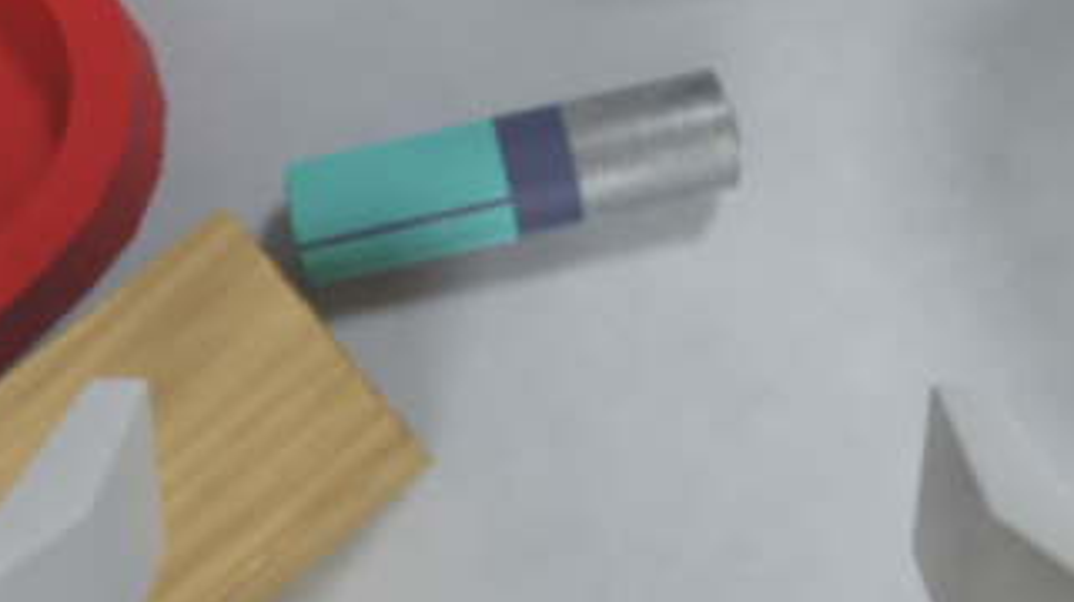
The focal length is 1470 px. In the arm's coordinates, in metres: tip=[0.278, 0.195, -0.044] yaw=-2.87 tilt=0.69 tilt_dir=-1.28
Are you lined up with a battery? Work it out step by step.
Battery: at (513, 175)
Spot straight below the gripper: (545, 496)
Error right in the image ≈ -0.003 m
Error up in the image ≈ 0.033 m
Image right, in the arm's axes = (cos(yaw), sin(yaw)) = (cos(-2.87), sin(-2.87)) = (-0.963, -0.268)
Image up, in the arm's axes = (-sin(yaw), cos(yaw)) = (0.268, -0.963)
Move = error right × image right + error up × image up = -0.003 × (-0.963, -0.268) + 0.033 × (0.268, -0.963) = (0.012, -0.031) m
Target = tip + move = (0.278, 0.195) + (0.012, -0.031) = (0.290, 0.164) m
Distance to move = √(0.012² + (-0.031)²) = 0.033 m
Lined up (within 0.02 m)? 0.033 ≥ 0.02, so no
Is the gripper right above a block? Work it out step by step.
Block: at (225, 449)
Spot straight below the gripper: (545, 496)
Error right in the image ≈ -0.029 m
Error up in the image ≈ 0.003 m
Image right, in the arm's axes = (cos(yaw), sin(yaw)) = (cos(-2.87), sin(-2.87)) = (-0.963, -0.268)
Image up, in the arm's axes = (-sin(yaw), cos(yaw)) = (0.268, -0.963)
Move = error right × image right + error up × image up = -0.029 × (-0.963, -0.268) + 0.003 × (0.268, -0.963) = (0.029, 0.005) m
Target = tip + move = (0.278, 0.195) + (0.029, 0.005) = (0.307, 0.200) m
Distance to move = √(0.029² + 0.005²) = 0.029 m
Lined up (within 0.02 m)? 0.029 ≥ 0.02, so no
